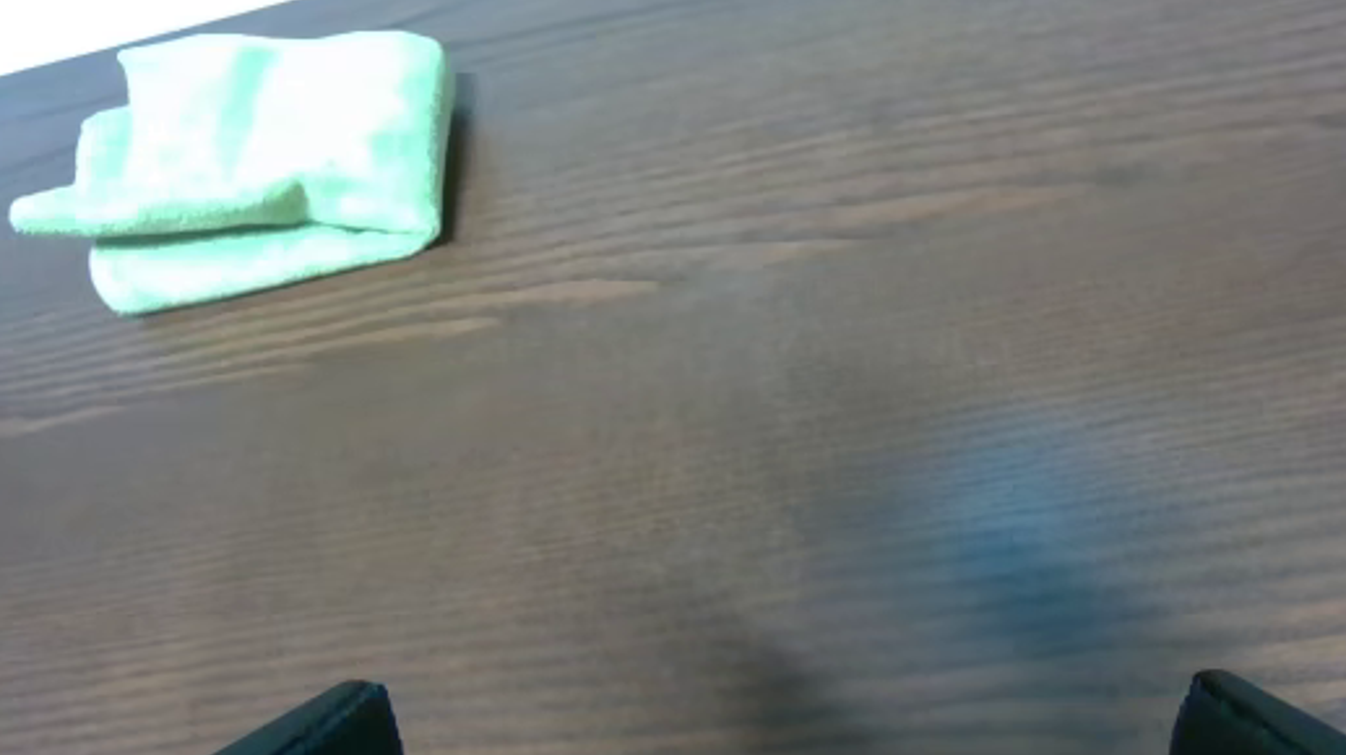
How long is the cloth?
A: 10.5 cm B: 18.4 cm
B
